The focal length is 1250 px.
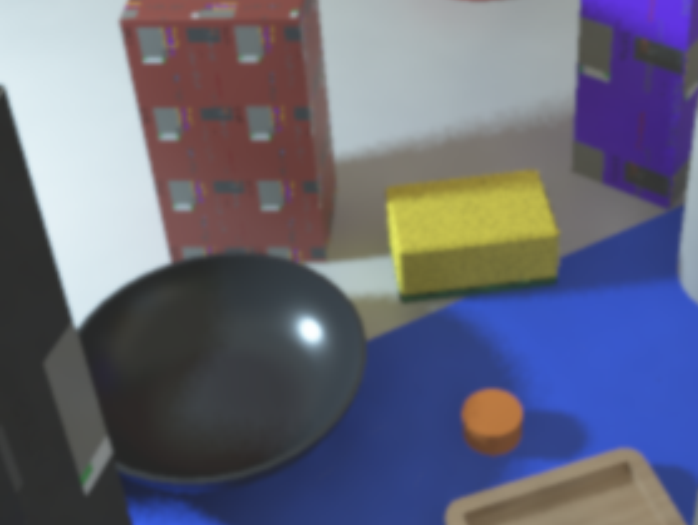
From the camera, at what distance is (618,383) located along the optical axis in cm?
65.3

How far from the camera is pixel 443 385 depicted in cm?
66.1

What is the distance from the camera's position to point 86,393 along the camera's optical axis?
48.4 centimetres

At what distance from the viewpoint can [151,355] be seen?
2.232 ft

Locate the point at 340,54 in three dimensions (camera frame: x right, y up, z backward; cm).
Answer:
(-0.7, 15.1, -90.0)

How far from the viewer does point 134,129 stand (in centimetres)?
85.0

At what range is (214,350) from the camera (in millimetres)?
686

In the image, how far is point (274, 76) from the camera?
2.131ft

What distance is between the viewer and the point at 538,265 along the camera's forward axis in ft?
2.281

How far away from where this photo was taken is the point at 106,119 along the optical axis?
86.1 centimetres

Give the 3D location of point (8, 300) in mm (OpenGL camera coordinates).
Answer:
(-112, -12, -420)
